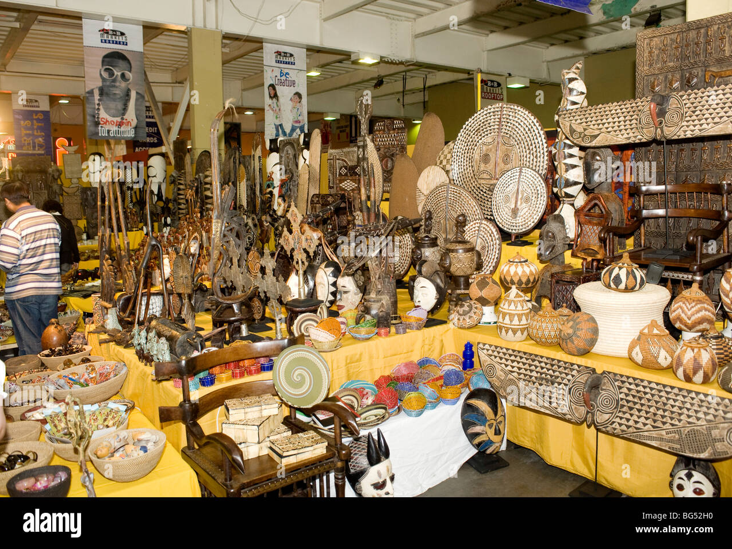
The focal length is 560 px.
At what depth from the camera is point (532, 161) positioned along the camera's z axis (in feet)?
13.0

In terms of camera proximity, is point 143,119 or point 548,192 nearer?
point 548,192

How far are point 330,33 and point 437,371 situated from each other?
556 centimetres

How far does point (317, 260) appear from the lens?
420 cm

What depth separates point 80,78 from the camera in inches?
428

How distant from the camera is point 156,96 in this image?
1145cm

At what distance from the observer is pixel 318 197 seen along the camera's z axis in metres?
5.28

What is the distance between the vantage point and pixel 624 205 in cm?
382

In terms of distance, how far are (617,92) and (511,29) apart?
8.04ft

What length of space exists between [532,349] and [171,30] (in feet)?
18.3

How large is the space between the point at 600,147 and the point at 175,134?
17.7ft

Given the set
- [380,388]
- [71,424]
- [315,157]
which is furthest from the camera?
[315,157]

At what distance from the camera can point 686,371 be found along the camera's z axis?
249cm

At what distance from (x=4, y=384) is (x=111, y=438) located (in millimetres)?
935

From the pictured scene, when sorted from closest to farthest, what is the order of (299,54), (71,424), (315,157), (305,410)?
(71,424), (305,410), (315,157), (299,54)

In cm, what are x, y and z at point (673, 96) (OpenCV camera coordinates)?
(175, -101, 319)

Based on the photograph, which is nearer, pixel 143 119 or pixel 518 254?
pixel 518 254

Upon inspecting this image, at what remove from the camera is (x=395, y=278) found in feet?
14.8

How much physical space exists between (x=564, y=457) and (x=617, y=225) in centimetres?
148

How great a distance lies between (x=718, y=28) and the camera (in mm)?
3270

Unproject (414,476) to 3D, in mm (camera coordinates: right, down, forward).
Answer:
(275, 1137, 3157)

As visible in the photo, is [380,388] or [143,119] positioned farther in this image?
[143,119]

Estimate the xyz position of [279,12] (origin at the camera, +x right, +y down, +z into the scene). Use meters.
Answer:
(-1.06, -3.24, 6.94)
